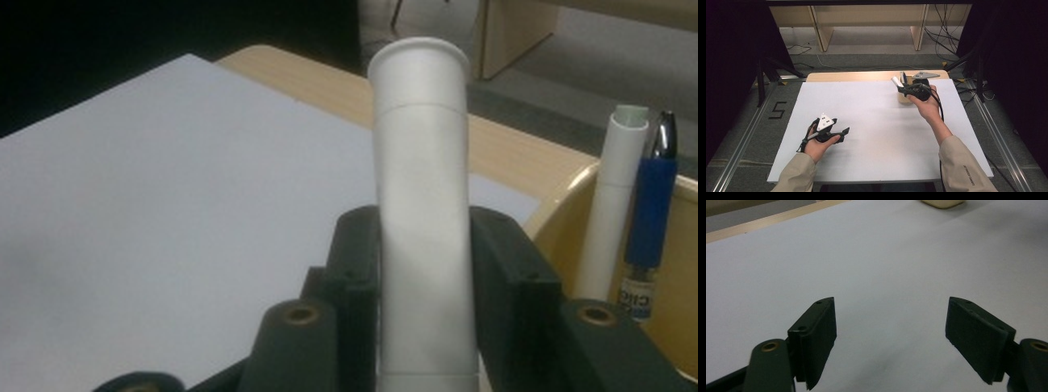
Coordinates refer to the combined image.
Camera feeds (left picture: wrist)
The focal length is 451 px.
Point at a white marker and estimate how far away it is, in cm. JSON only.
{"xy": [612, 203], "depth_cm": 16.0}
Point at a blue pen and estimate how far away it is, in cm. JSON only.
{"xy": [653, 207], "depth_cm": 15.6}
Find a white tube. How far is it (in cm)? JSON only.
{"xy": [420, 221], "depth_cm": 9.6}
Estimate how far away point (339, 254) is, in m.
0.085
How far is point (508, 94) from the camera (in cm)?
173.7
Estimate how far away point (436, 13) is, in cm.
225.8
